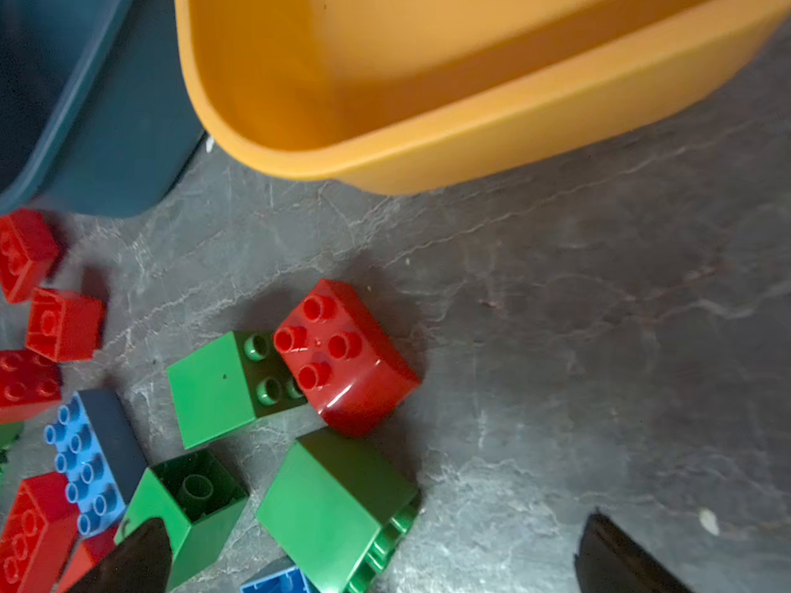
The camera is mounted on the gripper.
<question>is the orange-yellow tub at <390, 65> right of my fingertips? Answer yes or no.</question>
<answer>yes</answer>
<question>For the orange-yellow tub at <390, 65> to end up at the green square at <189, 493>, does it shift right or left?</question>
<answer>left</answer>
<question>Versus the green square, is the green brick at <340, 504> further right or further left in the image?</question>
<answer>right</answer>
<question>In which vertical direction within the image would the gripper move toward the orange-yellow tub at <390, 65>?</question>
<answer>up</answer>
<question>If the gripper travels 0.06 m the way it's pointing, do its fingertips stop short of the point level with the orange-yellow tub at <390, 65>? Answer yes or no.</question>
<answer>yes</answer>
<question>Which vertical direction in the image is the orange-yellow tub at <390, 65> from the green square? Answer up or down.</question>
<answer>up</answer>
